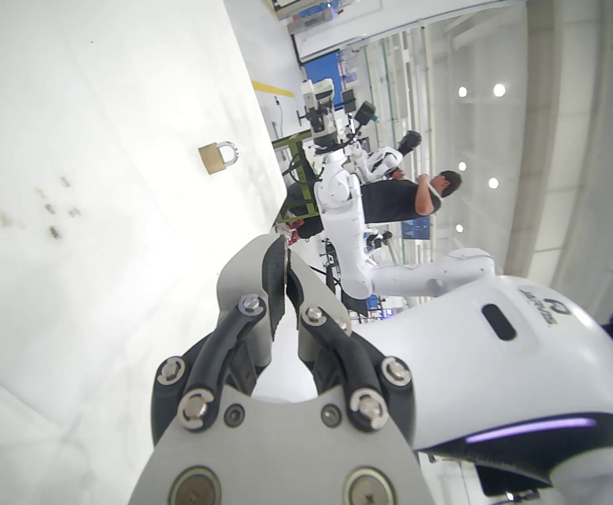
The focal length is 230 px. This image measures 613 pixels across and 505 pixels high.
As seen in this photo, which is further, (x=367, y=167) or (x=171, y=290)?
(x=367, y=167)

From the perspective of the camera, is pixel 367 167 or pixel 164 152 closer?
pixel 164 152

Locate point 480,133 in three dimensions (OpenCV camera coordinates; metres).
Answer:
(3.765, -2.401, 4.280)

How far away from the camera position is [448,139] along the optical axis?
4854mm

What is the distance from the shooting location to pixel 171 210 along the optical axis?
11.73 inches

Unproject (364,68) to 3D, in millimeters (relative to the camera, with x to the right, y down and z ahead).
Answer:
(1646, -4139, 4866)

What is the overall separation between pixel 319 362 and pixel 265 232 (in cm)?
51.1

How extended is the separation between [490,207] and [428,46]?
3538mm

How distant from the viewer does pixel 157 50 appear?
1.015 ft

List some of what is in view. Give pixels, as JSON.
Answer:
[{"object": "thin key", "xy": [286, 259]}]

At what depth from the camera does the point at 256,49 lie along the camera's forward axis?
270.7 cm

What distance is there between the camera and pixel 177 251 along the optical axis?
0.972ft

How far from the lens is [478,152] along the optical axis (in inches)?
175.84

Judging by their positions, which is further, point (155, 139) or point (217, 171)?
point (217, 171)

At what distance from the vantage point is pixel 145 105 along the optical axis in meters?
0.280

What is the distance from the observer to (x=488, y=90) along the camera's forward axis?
3.830 meters

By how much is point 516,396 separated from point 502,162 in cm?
590.9

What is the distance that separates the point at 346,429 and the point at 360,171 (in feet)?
8.923
